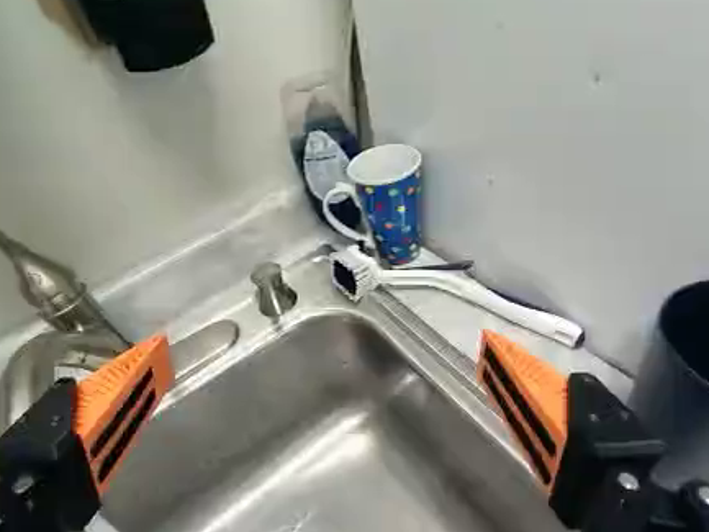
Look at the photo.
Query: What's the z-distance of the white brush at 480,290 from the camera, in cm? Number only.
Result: 46.4
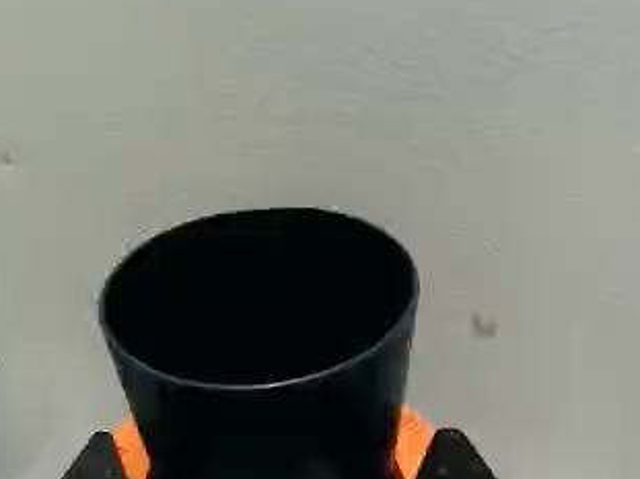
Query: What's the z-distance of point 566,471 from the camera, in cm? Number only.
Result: 22.8
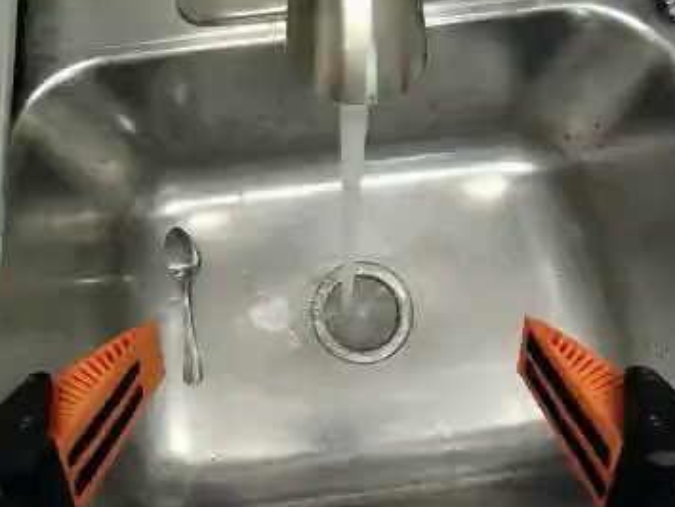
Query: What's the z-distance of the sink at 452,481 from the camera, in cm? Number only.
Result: 46.0
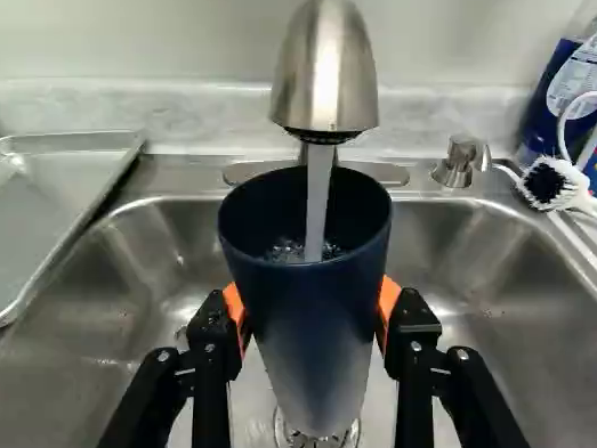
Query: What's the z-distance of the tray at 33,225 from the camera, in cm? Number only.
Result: 30.9
